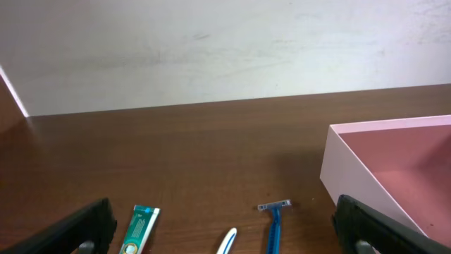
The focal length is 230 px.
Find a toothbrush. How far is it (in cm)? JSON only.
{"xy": [227, 240], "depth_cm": 25.7}
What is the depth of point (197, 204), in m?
0.319
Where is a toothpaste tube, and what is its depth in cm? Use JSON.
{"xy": [144, 212], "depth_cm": 30.0}
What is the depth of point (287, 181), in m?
0.345
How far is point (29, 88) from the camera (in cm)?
57.3
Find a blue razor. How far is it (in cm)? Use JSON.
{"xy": [273, 207], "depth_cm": 29.5}
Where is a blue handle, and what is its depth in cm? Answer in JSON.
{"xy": [275, 230], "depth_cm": 26.8}
